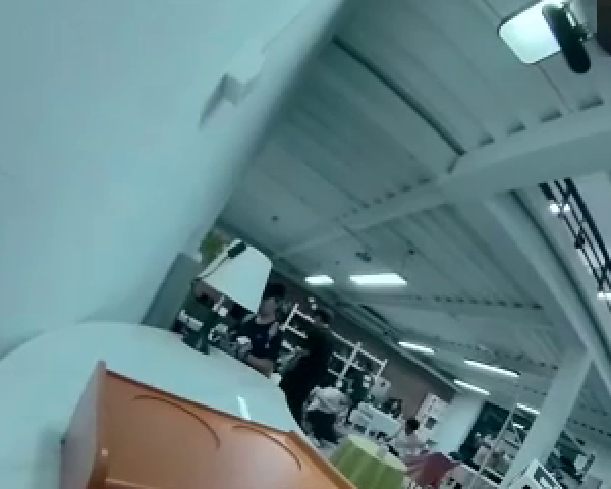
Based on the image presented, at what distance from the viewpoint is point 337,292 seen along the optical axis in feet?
14.939

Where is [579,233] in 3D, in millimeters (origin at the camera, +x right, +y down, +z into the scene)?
(3009, -335, 2876)

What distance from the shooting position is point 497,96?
1.585 metres

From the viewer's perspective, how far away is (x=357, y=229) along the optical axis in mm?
3551

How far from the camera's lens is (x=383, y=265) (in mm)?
4152

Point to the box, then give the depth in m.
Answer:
(186,457), 0.168 m

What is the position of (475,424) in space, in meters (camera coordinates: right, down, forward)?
(2.633, 2.549, 3.728)

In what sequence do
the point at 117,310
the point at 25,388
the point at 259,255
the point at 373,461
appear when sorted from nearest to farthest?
the point at 25,388
the point at 117,310
the point at 259,255
the point at 373,461

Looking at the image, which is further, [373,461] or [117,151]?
[373,461]

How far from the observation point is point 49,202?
10.86 inches

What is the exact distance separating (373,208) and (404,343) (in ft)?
7.339

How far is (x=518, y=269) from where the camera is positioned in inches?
92.44

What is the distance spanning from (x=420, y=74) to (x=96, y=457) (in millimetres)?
2158

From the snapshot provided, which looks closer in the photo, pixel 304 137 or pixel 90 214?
pixel 90 214

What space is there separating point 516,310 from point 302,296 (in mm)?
2950

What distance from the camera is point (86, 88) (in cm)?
24.7

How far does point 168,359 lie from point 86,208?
1.287ft

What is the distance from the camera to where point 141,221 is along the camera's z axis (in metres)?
0.634
